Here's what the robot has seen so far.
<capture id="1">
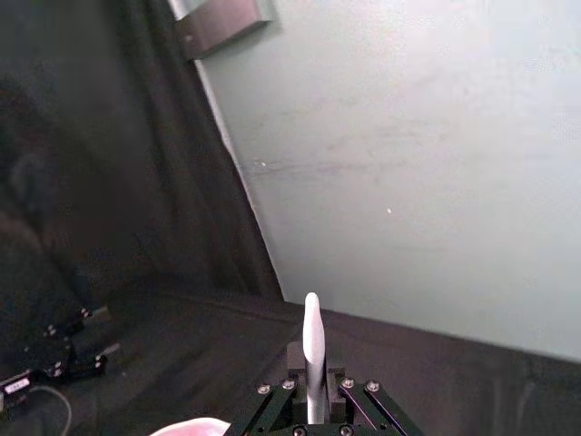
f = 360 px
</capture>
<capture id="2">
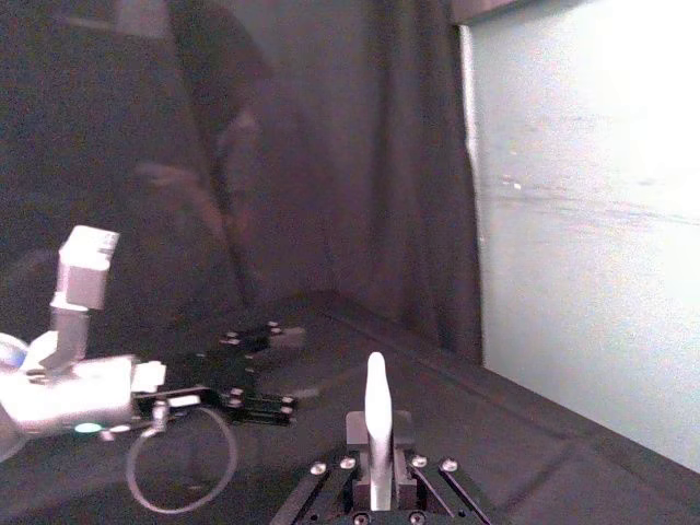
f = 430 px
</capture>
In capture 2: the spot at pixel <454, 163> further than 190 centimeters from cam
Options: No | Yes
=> No
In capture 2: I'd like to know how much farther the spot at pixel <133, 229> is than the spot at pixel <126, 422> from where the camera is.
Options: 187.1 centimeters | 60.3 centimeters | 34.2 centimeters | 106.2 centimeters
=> 34.2 centimeters
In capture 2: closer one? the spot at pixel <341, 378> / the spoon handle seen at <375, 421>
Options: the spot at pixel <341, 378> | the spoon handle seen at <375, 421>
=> the spoon handle seen at <375, 421>
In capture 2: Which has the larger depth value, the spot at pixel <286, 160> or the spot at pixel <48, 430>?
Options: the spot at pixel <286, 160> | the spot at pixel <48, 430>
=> the spot at pixel <286, 160>
